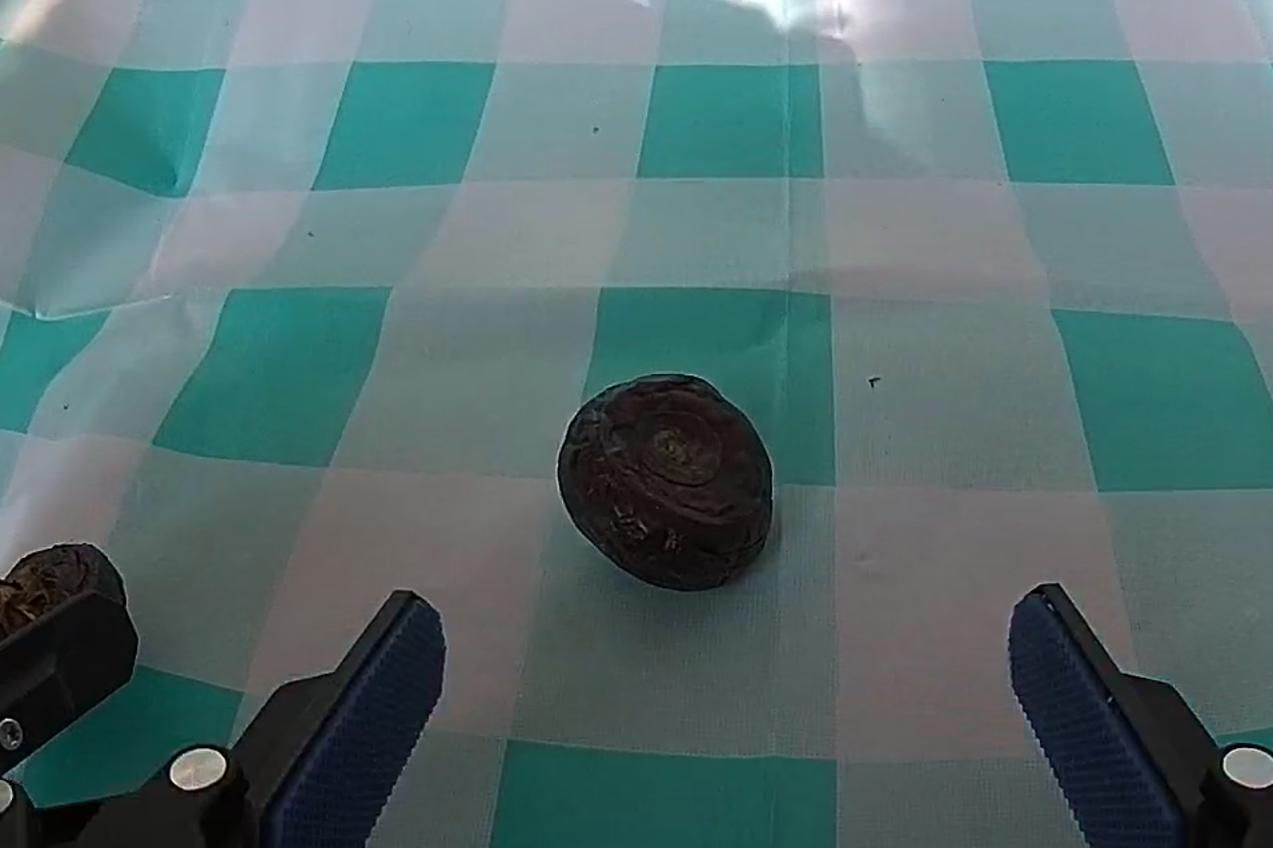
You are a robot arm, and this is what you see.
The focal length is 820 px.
The dark purple wrinkled fruit at x=662, y=471 less wide than 3 inches? Return a boolean. true
